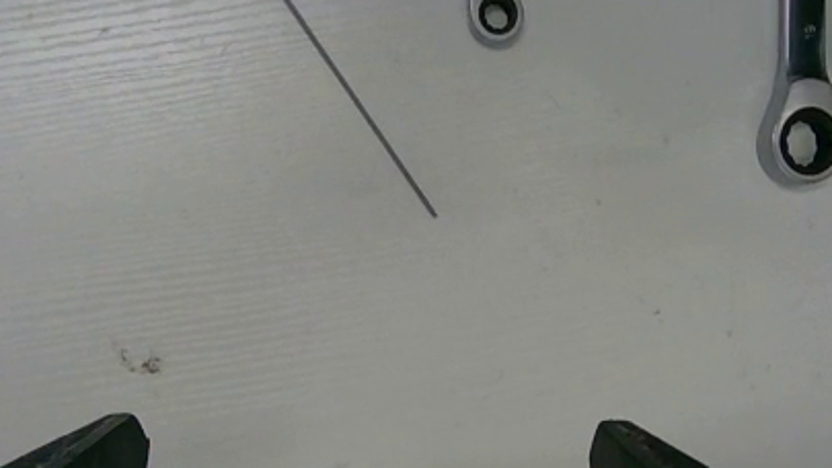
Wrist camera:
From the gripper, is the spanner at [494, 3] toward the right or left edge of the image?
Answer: right
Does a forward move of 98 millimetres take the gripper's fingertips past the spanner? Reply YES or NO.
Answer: NO
